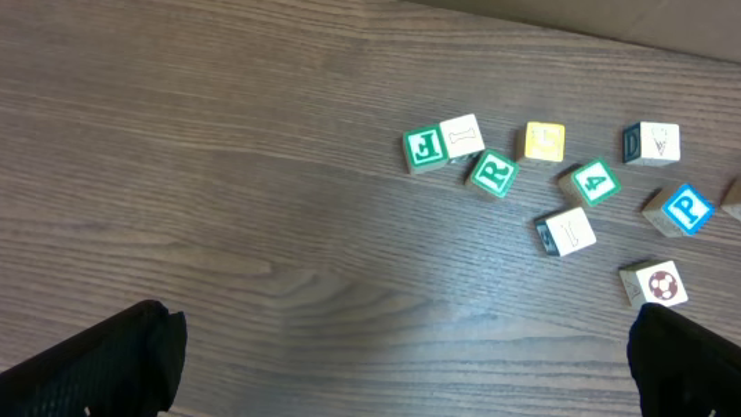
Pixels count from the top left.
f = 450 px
**Please say whether the yellow cube at (541, 138) lies to the right of the robot's hand. Reply YES or NO.**
YES

**What is the depth gap between the gripper fingertips and the yellow cube at (541, 138), along the approach direction only (cm)? Reply in plain English.**
26.0 centimeters ahead.

